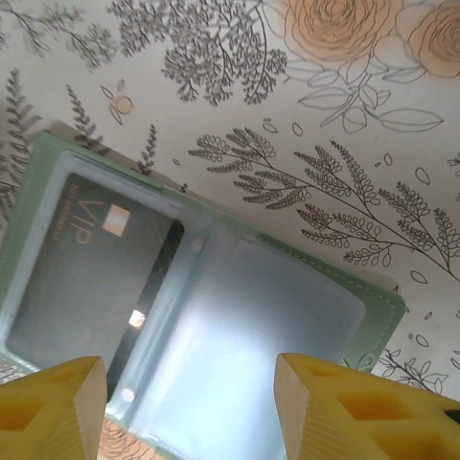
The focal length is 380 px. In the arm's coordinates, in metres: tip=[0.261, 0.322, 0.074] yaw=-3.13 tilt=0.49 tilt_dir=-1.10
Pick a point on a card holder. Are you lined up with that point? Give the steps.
Card holder: at (280, 316)
Where the gripper would land: (221, 318)
Offset right in the image ≈ 0.022 m
Offset up in the image ≈ 0.003 m
Image right, in the arm's axes = (cos(yaw), sin(yaw)) = (cos(-3.13), sin(-3.13)) = (-1.000, -0.012)
Image up, in the arm's axes = (-sin(yaw), cos(yaw)) = (0.012, -1.000)
Move = offset right × image right + offset up × image up = 0.022 × (-1.000, -0.012) + 0.003 × (0.012, -1.000) = (-0.022, -0.003) m
Goal = tip + move = (0.261, 0.322) + (-0.022, -0.003) = (0.239, 0.319) m
Distance to move = √((-0.022)² + (-0.003)²) = 0.022 m
Lined up (within 0.02 m)? 0.022 ≥ 0.02, so no
